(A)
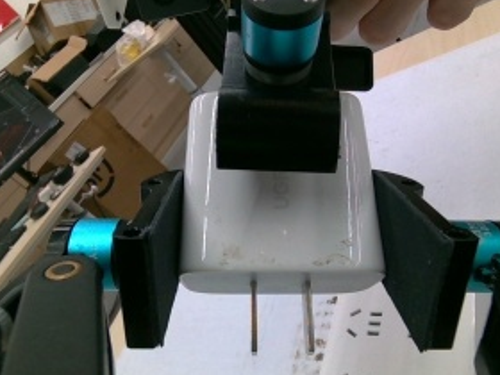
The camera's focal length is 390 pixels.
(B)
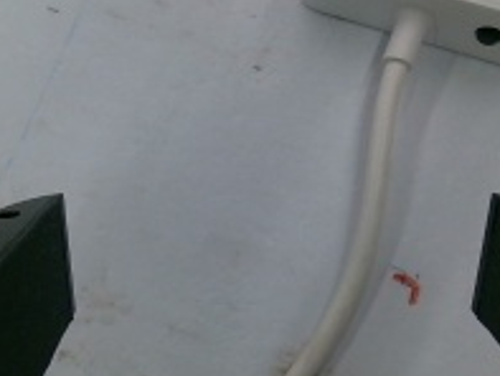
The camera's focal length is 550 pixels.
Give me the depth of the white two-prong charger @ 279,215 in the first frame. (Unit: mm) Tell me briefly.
Roughly 94 millimetres from the viewpoint.
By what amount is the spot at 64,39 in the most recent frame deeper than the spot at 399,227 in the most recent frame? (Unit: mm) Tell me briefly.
The spot at 64,39 in the most recent frame is farther by 32 millimetres.
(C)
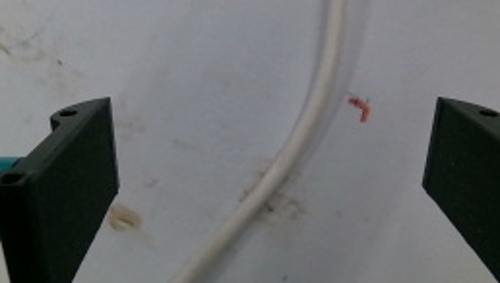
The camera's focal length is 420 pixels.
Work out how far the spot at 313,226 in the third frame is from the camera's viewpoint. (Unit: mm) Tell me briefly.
Estimated at 175 millimetres.
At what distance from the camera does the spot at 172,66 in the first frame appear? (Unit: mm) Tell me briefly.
The spot at 172,66 in the first frame sits about 2952 millimetres away.
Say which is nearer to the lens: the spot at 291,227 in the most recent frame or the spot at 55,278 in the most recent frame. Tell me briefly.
The nearer one is the spot at 55,278 in the most recent frame.
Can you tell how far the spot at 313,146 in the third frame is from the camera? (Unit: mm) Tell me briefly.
I'd say 178 millimetres.
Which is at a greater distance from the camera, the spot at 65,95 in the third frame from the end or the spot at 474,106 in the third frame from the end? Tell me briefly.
Farther: the spot at 65,95 in the third frame from the end
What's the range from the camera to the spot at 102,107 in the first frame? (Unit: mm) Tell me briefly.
I'd say 2572 millimetres.
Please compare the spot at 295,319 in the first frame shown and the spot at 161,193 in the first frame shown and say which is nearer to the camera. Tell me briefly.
That would be the spot at 161,193 in the first frame shown.
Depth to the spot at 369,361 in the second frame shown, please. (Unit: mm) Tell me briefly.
Depth: 176 millimetres.
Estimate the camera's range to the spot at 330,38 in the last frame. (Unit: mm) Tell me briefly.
I'd estimate 173 millimetres.
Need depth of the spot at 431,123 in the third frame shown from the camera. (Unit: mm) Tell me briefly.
Estimated at 173 millimetres.
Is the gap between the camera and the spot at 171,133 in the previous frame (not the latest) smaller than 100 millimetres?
No.
